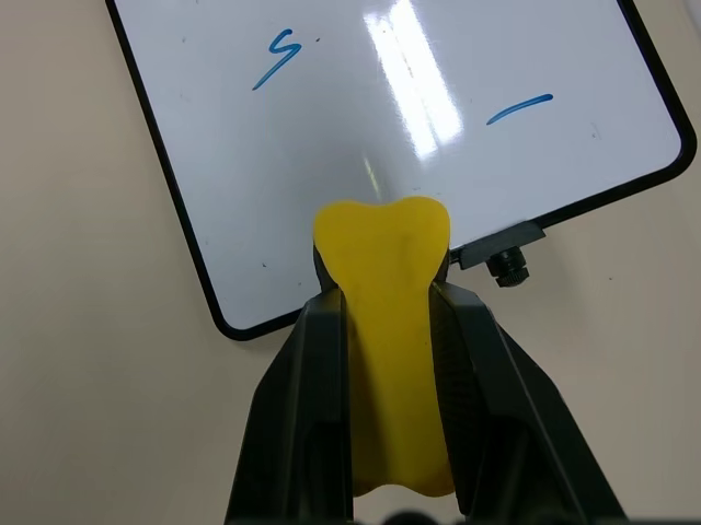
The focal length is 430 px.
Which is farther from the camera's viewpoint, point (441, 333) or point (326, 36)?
point (326, 36)

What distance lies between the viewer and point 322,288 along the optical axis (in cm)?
10.4

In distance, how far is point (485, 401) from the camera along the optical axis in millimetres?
61

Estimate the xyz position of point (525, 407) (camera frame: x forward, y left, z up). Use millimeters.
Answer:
(61, -26, -21)

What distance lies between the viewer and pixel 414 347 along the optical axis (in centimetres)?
8.7

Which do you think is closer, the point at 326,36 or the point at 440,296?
the point at 440,296

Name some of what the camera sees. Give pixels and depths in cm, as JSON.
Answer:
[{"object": "eraser", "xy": [387, 327], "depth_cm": 8.8}]

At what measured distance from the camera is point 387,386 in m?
0.085

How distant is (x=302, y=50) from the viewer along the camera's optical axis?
6.48 inches

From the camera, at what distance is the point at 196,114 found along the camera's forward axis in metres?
0.172

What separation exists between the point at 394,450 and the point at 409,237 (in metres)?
0.046

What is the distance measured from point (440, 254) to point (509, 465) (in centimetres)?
4.8

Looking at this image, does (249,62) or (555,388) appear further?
(249,62)

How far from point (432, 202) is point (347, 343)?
0.050 meters

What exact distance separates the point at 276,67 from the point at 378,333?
12.4 centimetres

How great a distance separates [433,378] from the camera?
86mm

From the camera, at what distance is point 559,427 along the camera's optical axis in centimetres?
6.0

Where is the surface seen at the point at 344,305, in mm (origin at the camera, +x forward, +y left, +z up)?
(86, 0, -9)
